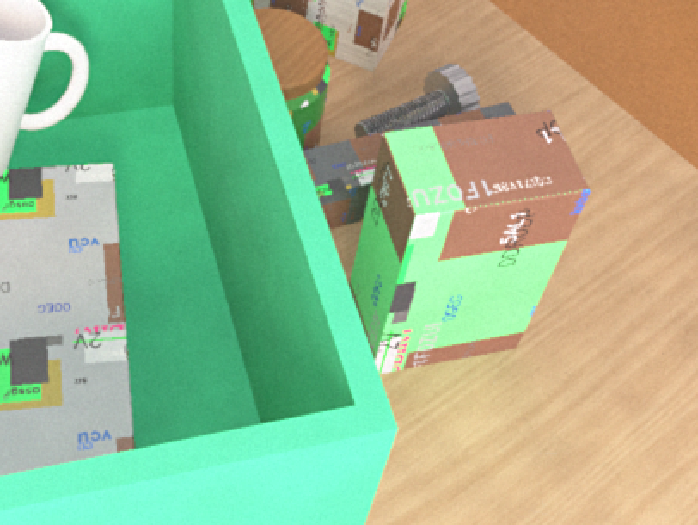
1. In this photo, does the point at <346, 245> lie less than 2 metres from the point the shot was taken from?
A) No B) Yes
B
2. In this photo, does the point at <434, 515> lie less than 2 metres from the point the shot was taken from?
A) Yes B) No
A
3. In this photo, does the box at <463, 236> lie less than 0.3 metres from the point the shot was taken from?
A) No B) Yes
A
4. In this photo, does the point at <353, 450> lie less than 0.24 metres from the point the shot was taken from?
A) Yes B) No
B
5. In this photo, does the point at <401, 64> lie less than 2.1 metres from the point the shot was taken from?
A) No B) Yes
B
